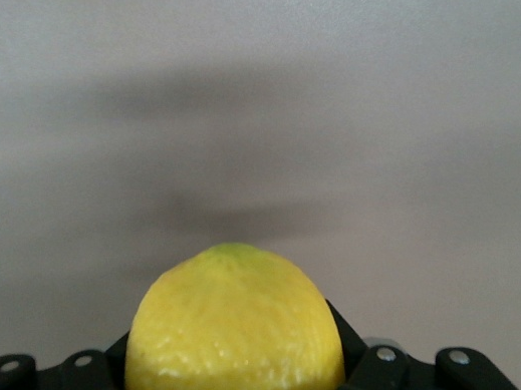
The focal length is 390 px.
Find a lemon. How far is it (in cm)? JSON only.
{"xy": [233, 331], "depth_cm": 9.7}
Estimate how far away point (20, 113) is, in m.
0.25
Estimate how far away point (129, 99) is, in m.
0.24
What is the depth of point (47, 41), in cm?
23.2
